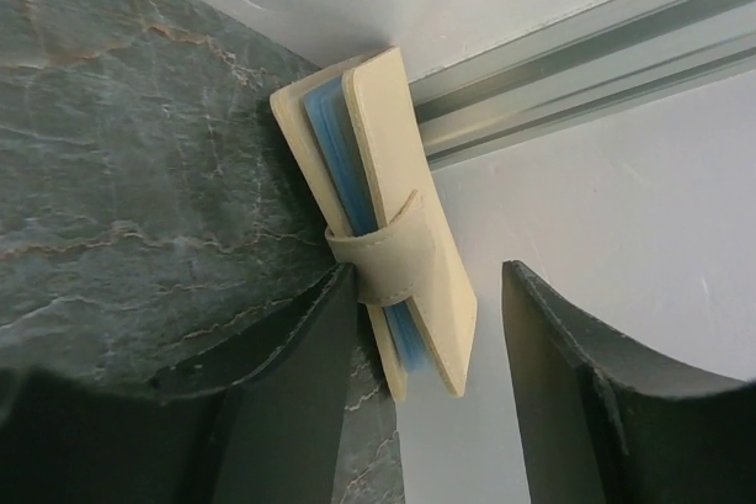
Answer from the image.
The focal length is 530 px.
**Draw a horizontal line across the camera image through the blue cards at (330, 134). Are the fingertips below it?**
yes

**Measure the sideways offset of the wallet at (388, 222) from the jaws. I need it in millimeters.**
left: 11 millimeters

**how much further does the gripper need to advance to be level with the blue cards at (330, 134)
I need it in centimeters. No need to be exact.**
2 centimeters

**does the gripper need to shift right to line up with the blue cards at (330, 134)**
no

